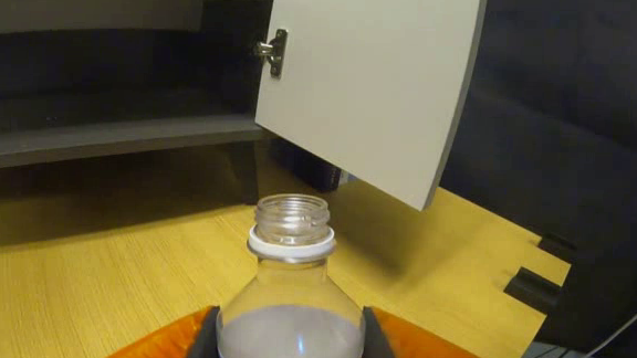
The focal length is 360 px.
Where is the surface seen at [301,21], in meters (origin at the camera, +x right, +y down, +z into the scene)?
(-0.015, -0.176, 0.316)

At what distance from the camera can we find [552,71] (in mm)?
788

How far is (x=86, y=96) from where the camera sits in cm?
39.0

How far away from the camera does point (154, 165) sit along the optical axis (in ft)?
1.672

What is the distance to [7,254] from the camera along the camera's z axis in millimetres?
254

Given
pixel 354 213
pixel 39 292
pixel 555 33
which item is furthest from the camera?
pixel 555 33

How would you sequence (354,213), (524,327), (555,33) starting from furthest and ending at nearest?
1. (555,33)
2. (354,213)
3. (524,327)

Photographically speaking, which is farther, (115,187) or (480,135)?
(480,135)

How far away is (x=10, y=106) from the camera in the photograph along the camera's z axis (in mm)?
313

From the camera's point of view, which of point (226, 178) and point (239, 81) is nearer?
point (239, 81)

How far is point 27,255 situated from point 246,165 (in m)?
0.292

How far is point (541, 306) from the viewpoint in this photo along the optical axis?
329mm

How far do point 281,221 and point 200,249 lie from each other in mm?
283

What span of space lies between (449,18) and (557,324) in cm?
121.9

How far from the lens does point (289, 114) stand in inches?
13.69

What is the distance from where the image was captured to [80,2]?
0.360m

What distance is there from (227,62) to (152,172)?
21.6 cm

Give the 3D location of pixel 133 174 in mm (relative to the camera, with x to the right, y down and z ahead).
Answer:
(-273, -7, 472)

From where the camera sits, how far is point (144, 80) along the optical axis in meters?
0.491

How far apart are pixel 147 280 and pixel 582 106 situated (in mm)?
1032

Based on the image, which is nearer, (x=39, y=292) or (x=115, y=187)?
(x=39, y=292)

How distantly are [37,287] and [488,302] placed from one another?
0.467 m

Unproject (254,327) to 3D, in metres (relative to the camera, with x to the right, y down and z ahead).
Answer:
(-0.021, 0.058, 0.110)
